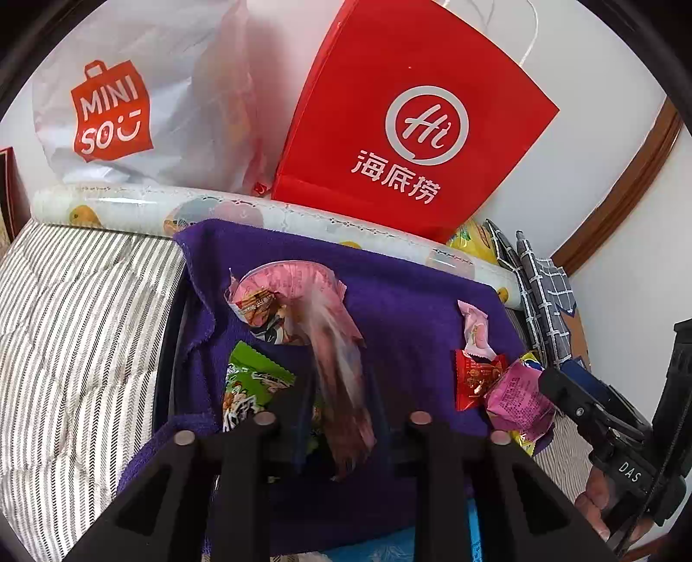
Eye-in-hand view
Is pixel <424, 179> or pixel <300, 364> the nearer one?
Pixel <300, 364>

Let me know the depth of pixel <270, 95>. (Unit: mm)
~236mm

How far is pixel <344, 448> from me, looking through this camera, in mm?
~94mm

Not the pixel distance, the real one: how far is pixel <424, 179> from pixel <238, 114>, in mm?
~192mm

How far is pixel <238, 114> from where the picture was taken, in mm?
~179mm

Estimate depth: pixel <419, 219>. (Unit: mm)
~283mm

